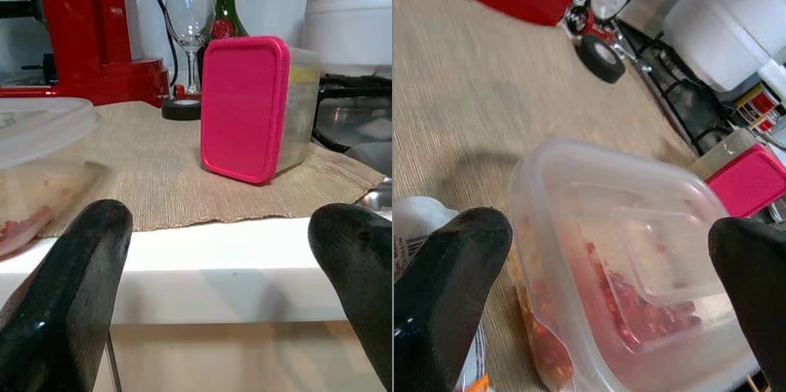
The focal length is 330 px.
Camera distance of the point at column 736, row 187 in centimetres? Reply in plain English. The camera is 36.1 centimeters from the point at column 736, row 187.
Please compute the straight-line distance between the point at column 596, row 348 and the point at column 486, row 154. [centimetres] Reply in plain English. Straight line: 14.6 centimeters.
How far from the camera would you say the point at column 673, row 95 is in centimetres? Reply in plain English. Approximately 56.3 centimeters.
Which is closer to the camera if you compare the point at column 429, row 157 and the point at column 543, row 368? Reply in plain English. I'd say the point at column 543, row 368.
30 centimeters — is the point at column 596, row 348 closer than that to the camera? Yep
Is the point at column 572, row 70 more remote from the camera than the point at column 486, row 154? Yep
